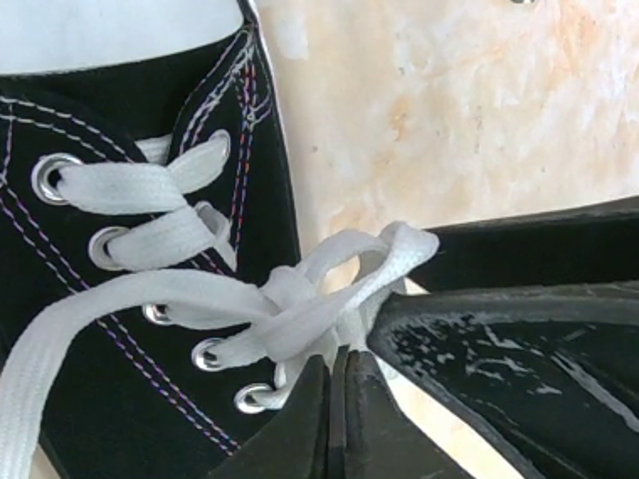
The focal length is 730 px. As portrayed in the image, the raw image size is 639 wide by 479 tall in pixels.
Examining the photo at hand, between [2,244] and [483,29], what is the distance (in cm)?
20.9

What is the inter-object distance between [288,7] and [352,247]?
9.5 centimetres

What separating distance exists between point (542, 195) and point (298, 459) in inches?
10.63

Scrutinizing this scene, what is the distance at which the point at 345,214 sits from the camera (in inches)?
9.57

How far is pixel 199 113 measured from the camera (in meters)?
0.152

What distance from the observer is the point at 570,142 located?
34.6 centimetres

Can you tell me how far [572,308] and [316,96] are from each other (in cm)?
12.2

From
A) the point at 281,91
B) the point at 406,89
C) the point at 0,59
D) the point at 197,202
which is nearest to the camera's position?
the point at 0,59

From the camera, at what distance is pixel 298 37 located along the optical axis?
0.717 ft

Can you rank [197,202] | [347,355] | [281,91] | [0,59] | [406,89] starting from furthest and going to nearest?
1. [406,89]
2. [281,91]
3. [197,202]
4. [347,355]
5. [0,59]

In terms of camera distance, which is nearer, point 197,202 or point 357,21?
point 197,202

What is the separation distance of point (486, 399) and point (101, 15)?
0.102 m

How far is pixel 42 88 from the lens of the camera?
126 millimetres

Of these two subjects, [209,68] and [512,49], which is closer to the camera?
[209,68]

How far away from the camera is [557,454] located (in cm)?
14.2

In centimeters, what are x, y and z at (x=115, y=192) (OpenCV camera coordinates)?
(-3.7, -0.8, 13.4)

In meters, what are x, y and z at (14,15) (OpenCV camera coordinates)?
(-0.050, -0.037, 0.123)

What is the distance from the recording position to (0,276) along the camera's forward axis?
5.36 inches

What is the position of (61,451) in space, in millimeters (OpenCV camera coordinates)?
(-56, 47, 158)

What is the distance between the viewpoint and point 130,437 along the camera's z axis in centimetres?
16.4

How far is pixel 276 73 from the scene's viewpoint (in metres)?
0.215

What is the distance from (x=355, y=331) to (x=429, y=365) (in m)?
0.018
